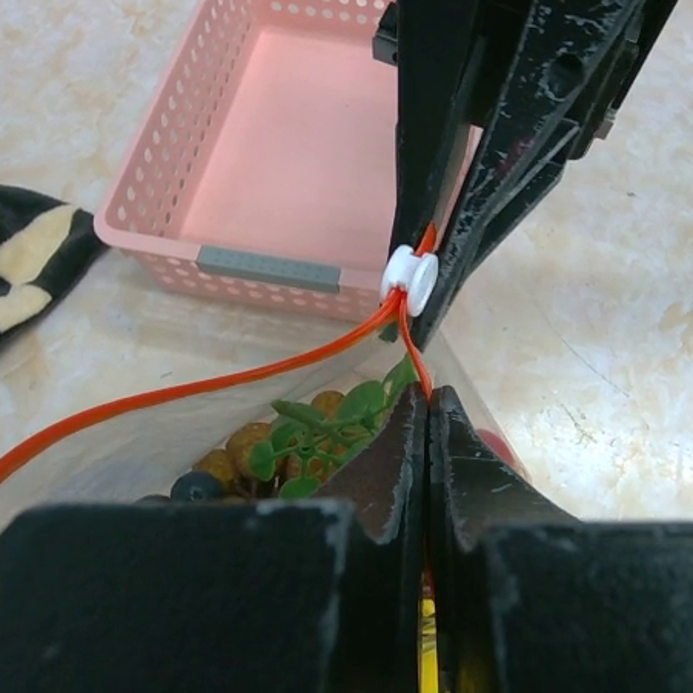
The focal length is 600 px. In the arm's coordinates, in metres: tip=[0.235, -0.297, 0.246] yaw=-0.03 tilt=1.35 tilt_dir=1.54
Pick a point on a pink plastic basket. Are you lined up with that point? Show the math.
Pink plastic basket: at (254, 194)
Spot straight below the gripper: (435, 536)
Offset right in the image ≈ -0.135 m
Offset up in the image ≈ 0.239 m
Image right, in the arm's axes = (cos(yaw), sin(yaw)) = (cos(-0.03), sin(-0.03)) = (1.000, -0.030)
Image up, in the arm's axes = (-sin(yaw), cos(yaw)) = (0.030, 1.000)
Move = offset right · image right + offset up · image up = -0.135 · (1.000, -0.030) + 0.239 · (0.030, 1.000) = (-0.128, 0.243) m
New position = tip + move = (0.235, -0.297) + (-0.128, 0.243) = (0.107, -0.054) m
Length of the move = √((-0.128)² + 0.243²) = 0.275 m
Lined up (within 0.02 m)? 0.275 ≥ 0.02, so no
